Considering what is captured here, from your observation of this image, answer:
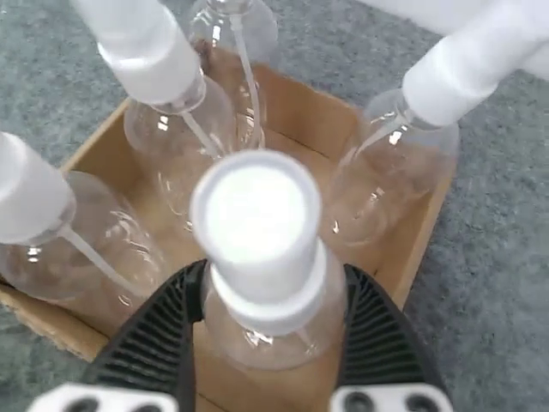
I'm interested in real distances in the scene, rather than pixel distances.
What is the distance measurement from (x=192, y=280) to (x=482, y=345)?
0.167 metres

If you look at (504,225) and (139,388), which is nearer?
(139,388)

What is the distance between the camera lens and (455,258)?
0.224 meters

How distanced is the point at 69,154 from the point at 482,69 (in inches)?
8.61

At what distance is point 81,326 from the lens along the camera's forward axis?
16.7 centimetres

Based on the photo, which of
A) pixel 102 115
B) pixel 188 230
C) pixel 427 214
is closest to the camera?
pixel 427 214

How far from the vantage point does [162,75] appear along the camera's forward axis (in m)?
0.111

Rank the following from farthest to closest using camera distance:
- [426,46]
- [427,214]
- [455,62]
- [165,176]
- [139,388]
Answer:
[426,46], [427,214], [165,176], [455,62], [139,388]

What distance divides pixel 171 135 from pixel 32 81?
0.581 feet

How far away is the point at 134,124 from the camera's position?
5.41 inches

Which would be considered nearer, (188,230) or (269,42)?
(269,42)

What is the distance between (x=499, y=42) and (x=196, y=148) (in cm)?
10.0

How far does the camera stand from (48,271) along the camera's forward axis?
114 millimetres

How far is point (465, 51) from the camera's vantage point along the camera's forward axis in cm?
10.8

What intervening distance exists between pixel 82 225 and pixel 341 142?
0.499 ft

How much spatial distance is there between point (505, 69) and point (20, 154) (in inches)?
4.97

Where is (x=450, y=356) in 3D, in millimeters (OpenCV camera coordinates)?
(87, 77, 200)

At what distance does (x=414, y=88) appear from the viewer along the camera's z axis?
0.406ft

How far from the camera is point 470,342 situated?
0.204 m

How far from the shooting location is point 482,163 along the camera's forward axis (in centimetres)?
25.6

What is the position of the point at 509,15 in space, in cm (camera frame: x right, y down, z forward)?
(5.8, -4.9, 9.9)

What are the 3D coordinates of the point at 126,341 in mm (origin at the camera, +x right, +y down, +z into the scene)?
(-36, 31, 90)

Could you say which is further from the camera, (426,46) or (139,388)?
(426,46)
